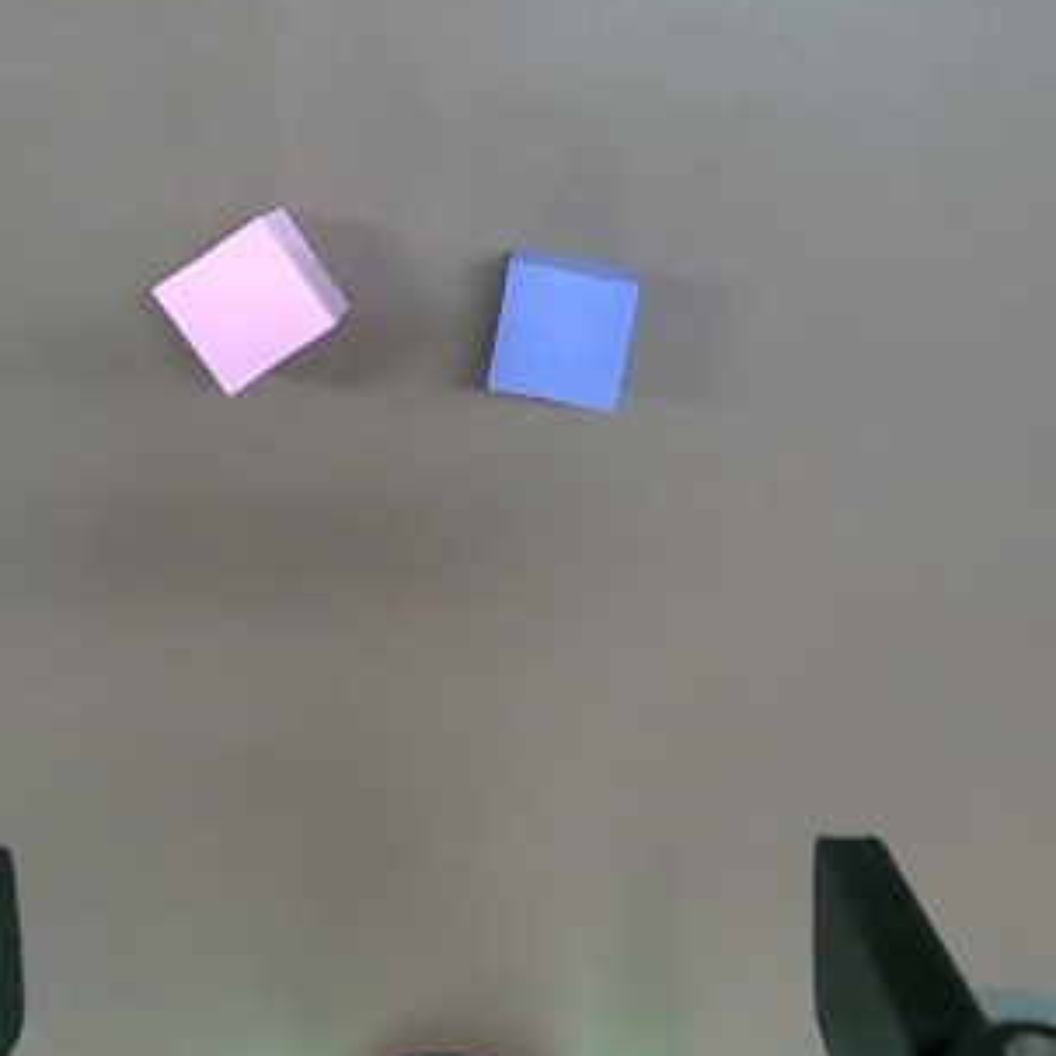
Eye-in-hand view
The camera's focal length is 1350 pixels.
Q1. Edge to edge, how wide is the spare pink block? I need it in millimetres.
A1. That'd be about 70 millimeters.

